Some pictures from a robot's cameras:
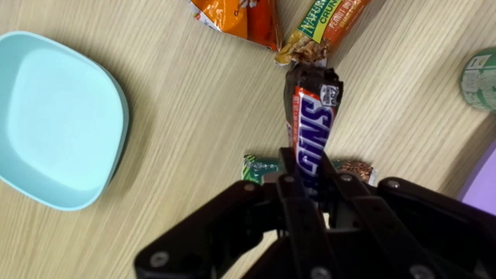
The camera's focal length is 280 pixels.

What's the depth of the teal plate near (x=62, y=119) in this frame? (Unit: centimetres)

34

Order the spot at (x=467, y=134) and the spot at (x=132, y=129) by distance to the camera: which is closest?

spot at (x=467, y=134)

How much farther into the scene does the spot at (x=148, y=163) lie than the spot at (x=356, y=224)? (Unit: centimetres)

23

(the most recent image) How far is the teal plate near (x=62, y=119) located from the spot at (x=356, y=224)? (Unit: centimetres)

36

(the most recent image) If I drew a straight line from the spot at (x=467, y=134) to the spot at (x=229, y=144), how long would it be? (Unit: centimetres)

23

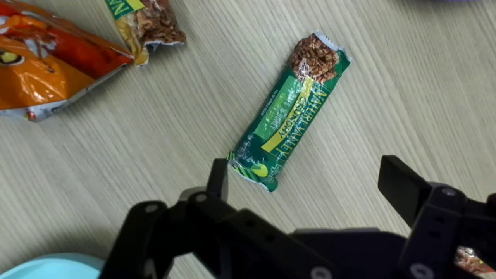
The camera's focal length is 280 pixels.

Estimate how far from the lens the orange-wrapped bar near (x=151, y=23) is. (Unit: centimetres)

21

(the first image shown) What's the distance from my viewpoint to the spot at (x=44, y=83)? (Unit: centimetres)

34

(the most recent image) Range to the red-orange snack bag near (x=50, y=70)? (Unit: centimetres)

19

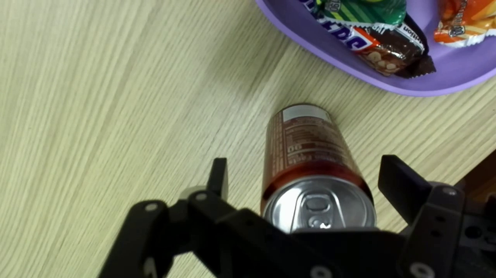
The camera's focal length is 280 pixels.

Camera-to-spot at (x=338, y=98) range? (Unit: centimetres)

21

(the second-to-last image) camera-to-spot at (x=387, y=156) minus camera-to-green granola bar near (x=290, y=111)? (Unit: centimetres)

-7

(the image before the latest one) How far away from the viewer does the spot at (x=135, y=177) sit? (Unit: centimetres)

25

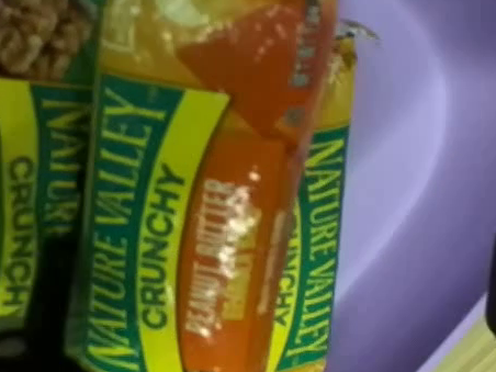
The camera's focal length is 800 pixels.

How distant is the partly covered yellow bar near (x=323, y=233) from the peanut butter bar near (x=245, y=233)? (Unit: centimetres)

4

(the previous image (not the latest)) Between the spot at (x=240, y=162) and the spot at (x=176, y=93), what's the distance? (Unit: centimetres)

8

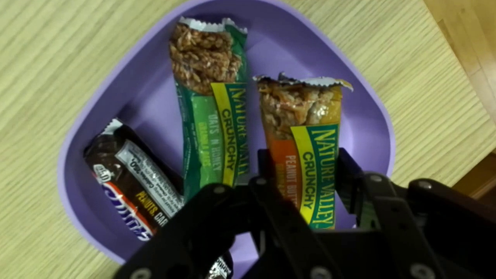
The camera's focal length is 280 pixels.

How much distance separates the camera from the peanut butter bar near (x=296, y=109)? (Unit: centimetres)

14

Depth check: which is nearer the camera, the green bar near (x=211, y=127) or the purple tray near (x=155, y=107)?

green bar

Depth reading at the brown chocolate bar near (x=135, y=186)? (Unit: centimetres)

16

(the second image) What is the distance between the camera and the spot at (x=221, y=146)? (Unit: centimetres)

25

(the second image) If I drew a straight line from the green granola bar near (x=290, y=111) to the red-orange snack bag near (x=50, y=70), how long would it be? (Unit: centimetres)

17

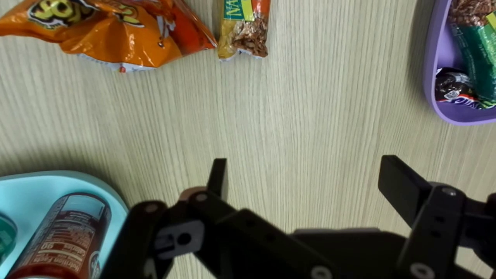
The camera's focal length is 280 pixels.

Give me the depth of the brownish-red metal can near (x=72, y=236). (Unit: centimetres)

23

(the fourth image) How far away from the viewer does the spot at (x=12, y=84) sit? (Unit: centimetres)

14

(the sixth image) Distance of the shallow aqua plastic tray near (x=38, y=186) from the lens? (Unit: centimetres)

28

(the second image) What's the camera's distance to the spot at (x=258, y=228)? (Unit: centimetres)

9

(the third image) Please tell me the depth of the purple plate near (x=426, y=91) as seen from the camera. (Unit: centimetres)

18

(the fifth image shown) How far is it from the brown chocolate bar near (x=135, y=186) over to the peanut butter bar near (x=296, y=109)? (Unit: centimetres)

10

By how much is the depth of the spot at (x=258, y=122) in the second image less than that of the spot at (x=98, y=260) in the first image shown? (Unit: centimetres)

15

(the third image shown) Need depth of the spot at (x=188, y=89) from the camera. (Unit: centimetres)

22

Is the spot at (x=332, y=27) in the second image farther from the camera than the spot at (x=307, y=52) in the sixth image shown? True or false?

False

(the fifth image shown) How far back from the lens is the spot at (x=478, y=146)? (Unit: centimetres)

24

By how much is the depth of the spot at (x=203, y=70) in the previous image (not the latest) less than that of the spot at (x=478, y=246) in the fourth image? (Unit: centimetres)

7

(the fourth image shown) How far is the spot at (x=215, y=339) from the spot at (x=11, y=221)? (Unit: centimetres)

5

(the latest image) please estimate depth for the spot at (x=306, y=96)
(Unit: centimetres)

29

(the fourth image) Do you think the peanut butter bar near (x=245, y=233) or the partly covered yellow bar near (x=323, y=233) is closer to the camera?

peanut butter bar

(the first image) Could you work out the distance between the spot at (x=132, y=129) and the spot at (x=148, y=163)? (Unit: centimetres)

4

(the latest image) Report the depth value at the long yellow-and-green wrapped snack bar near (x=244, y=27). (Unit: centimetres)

23

